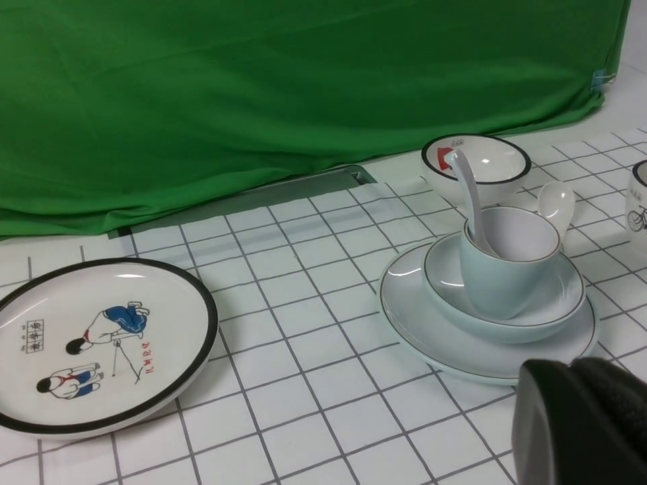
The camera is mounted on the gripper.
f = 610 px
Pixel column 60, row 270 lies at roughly 53.5 cm from the camera.
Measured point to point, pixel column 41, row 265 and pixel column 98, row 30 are 22.2 cm apart.
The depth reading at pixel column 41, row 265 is 57.6 cm.
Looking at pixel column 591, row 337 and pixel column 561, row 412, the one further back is pixel column 591, row 337.
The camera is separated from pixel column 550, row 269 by 46.6 cm.
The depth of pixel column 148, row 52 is 58.5 cm.
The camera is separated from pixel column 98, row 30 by 55.9 cm.
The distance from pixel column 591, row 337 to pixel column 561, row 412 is 42.7 cm.
